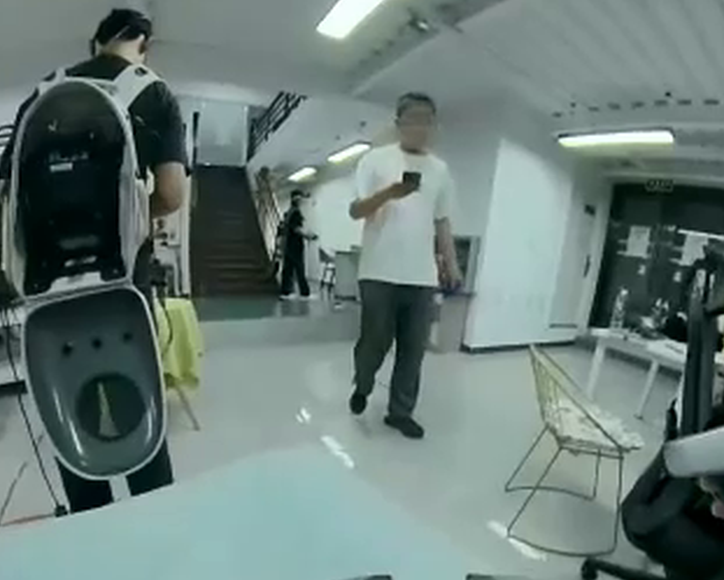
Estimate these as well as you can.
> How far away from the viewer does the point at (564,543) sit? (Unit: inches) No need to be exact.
About 38 inches.
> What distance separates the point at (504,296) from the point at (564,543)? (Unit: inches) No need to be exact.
About 125 inches.
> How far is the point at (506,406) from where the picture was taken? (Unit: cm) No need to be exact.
About 234 centimeters.
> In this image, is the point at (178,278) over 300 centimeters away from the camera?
Yes.
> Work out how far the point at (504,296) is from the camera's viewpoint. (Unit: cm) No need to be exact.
About 388 centimeters.
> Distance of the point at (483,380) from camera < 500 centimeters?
Yes.
